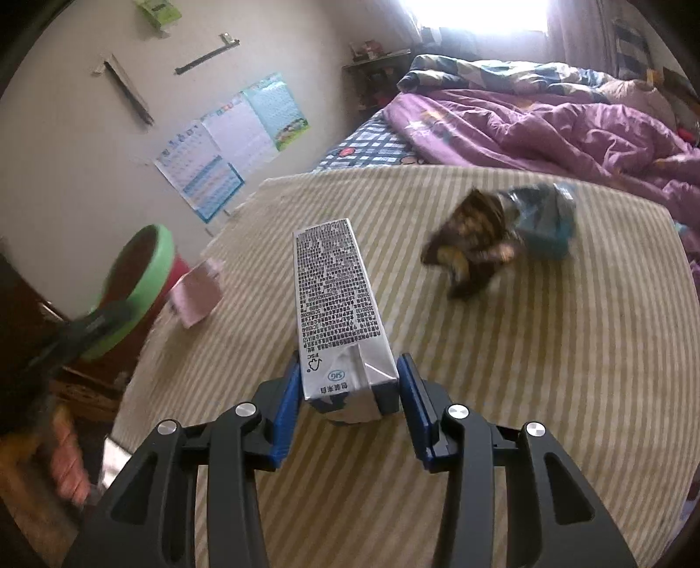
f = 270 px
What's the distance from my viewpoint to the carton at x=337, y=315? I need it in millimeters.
Approx. 115 mm

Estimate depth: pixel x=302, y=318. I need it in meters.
Approx. 0.12 m

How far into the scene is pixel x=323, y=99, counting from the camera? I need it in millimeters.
Approx. 1890 mm

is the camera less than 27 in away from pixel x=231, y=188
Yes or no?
No

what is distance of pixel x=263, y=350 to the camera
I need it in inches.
Approx. 7 in

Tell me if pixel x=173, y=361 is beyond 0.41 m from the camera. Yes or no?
No

